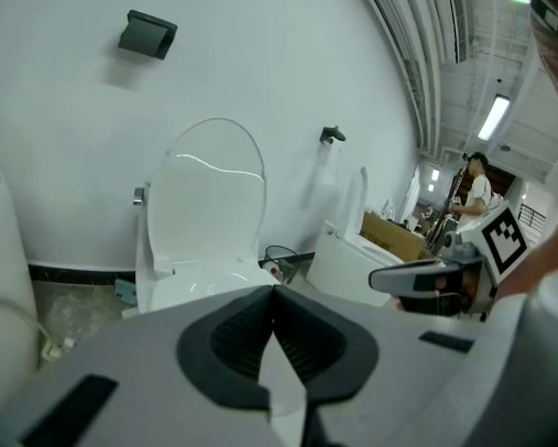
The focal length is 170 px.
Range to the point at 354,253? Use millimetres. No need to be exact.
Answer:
1013 millimeters.
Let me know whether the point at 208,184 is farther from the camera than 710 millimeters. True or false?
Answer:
False.
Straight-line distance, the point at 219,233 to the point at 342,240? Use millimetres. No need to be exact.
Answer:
848 millimeters.
